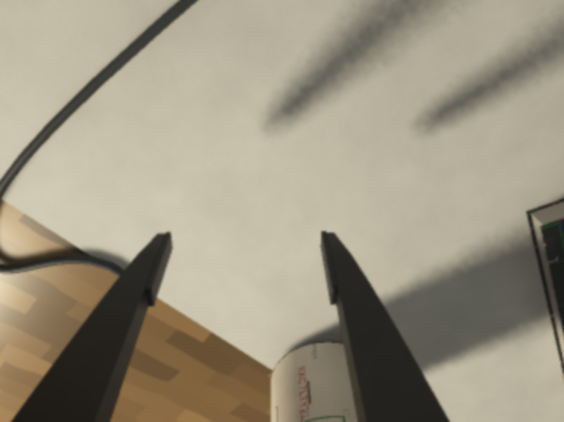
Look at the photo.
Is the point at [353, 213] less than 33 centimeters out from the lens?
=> Yes
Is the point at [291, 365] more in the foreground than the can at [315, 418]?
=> No
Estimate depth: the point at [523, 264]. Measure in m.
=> Depth: 0.253 meters.
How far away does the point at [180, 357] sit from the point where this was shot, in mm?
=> 287 millimeters from the camera.
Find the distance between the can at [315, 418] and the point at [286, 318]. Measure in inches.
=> About 2.2 inches.
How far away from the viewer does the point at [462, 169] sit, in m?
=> I'd say 0.223 meters.
